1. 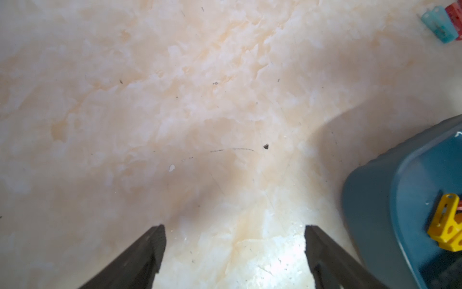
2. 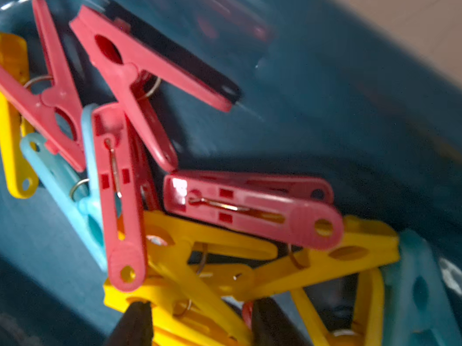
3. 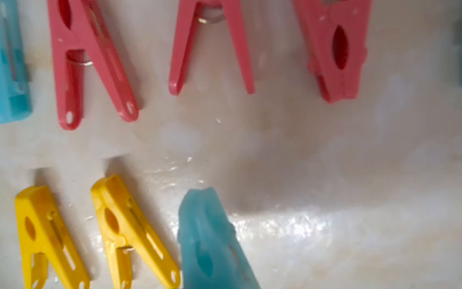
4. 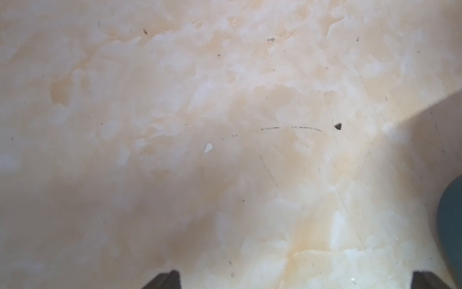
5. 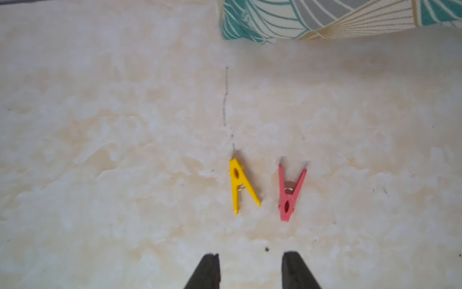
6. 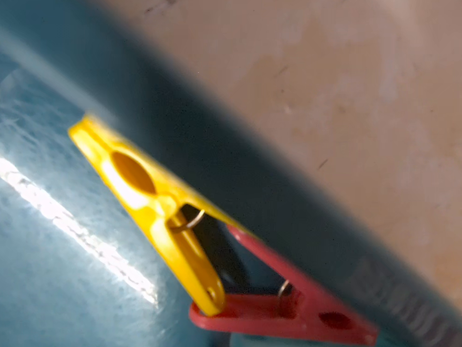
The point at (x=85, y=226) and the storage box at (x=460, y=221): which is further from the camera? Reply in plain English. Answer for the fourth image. Between the point at (x=85, y=226) and the storage box at (x=460, y=221), the more distant from the lens is the point at (x=85, y=226).
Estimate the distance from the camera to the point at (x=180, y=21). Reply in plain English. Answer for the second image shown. Along the camera's viewing axis, the point at (x=180, y=21) is 0.100 m out.
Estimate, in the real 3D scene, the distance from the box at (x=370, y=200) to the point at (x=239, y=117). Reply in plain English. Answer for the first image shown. The distance from the box at (x=370, y=200) to the point at (x=239, y=117) is 0.137 m.
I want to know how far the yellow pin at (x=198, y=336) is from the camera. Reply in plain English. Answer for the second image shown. Looking through the camera, the yellow pin at (x=198, y=336) is about 0.104 m away.
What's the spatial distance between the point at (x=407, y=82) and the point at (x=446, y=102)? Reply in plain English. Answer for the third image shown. Going straight from the point at (x=407, y=82) to the point at (x=446, y=102) covers 0.014 m.
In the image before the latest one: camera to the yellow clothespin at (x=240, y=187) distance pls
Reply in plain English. The depth of the yellow clothespin at (x=240, y=187) is 0.242 m.
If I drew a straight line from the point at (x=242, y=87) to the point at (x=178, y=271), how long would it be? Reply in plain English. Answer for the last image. From the point at (x=242, y=87) to the point at (x=178, y=271) it is 0.048 m.
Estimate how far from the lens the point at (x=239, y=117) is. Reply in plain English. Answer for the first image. Along the camera's viewing axis, the point at (x=239, y=117) is 0.182 m out.
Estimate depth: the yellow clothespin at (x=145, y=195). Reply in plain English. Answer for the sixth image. The distance between the lens and the yellow clothespin at (x=145, y=195) is 0.079 m.
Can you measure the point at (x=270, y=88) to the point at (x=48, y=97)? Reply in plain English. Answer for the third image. The real-world distance between the point at (x=270, y=88) and the point at (x=48, y=97) is approximately 0.092 m.
